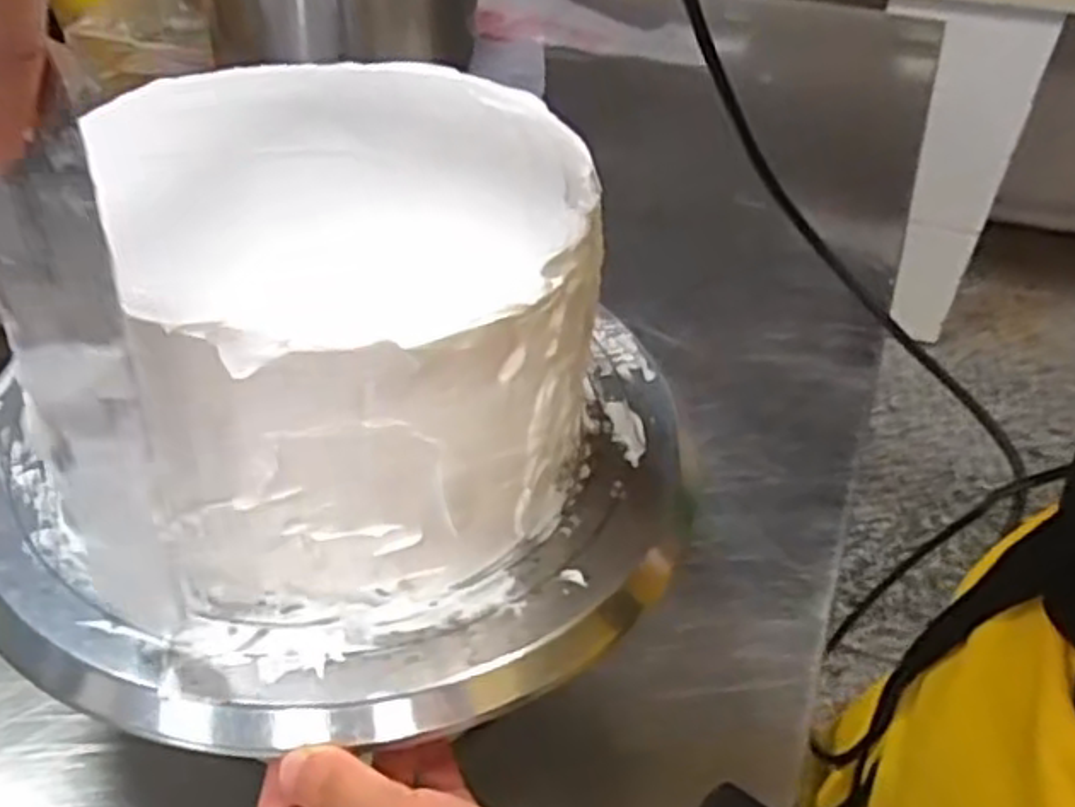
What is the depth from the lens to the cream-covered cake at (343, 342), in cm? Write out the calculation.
Edges: (343, 63), (343, 618)
Real span across the line of sight ≈ 20.5 cm
Span in pixels = 618 - 63 = 555 px
Focal length ≈ 1000 px
Depth = focal length * real span / span in pixels = 1000 * 20.5 / 555 = 36.9 cm
